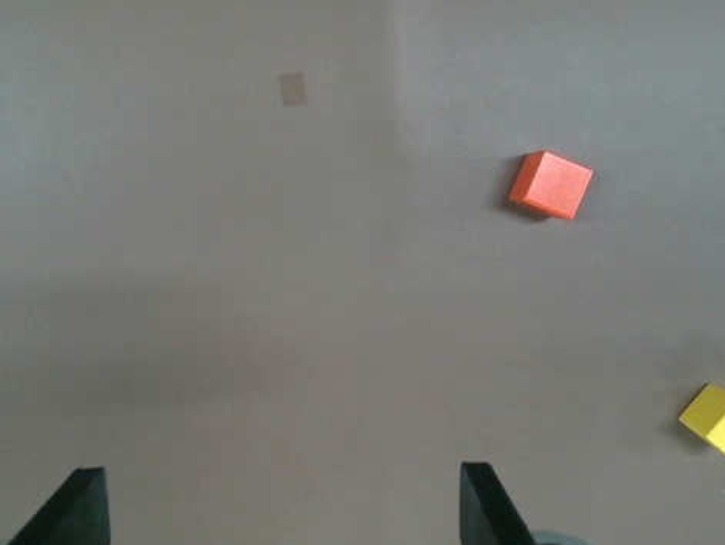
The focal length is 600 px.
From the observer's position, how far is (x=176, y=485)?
618 millimetres

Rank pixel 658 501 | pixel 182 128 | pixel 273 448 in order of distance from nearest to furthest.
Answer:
pixel 182 128
pixel 273 448
pixel 658 501

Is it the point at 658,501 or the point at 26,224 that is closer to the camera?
the point at 26,224

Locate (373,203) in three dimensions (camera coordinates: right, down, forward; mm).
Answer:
(10, -68, 586)

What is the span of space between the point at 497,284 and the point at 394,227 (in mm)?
119

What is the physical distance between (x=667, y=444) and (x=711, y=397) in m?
0.067

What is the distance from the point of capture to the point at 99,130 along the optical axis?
55.5 centimetres

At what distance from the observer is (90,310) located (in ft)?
1.910

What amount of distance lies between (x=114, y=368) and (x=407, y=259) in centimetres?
31.5

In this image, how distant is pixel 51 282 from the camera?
1.886 feet

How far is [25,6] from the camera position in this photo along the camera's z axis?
53.2 cm

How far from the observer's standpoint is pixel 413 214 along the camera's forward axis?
591 millimetres

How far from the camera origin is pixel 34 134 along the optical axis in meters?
0.551

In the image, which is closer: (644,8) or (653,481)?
(644,8)

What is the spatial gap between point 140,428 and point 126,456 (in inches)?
1.33

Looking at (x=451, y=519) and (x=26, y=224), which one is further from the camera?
(x=451, y=519)

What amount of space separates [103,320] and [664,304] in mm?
567

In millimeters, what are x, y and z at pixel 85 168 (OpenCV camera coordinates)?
(-270, -101, 560)

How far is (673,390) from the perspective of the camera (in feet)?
2.102

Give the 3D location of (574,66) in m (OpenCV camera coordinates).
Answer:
(0.204, -0.199, 0.580)

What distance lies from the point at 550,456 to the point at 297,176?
39.1cm

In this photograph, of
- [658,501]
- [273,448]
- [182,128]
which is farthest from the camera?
[658,501]

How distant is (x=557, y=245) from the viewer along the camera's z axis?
0.607 m
